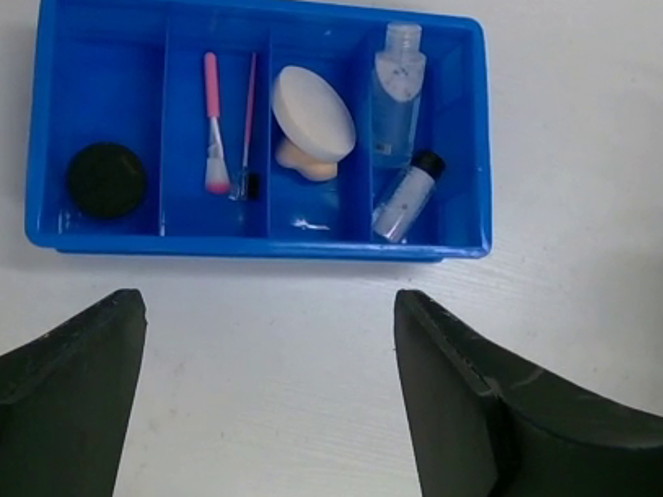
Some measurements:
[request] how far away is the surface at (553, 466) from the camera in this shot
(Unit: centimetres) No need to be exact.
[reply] Somewhere near 6 cm.
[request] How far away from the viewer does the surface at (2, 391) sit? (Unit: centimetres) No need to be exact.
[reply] Estimated at 8 cm.
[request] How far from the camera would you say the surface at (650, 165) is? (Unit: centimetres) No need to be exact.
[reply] 65 cm or so.
